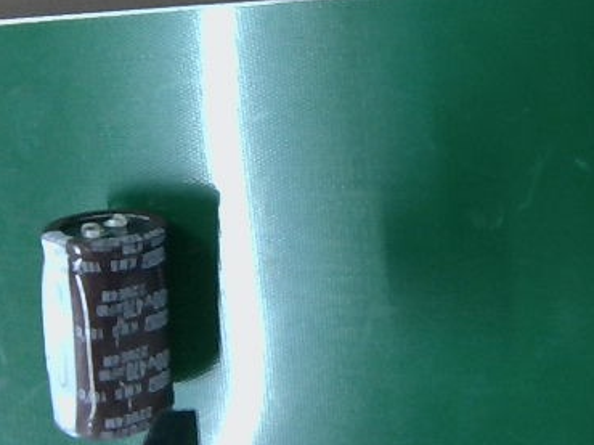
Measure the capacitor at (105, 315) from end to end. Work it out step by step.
Physical span ≈ 5.8 cm
Endpoints: (102, 213), (110, 437)
Span in pixels = √((110 - 102)² + (437 - 213)²) = 224 px
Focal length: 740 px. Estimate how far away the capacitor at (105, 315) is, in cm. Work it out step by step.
Distance from the camera = focal length × physical span / span in pixels = 740 × 5.8 / 224 = 19.2 cm
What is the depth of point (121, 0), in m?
0.266
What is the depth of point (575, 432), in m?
0.181
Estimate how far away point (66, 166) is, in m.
0.208
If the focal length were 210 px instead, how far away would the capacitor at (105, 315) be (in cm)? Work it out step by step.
Distance from the camera = focal length × physical span / span in pixels = 210 × 5.8 / 224 = 5.4 cm
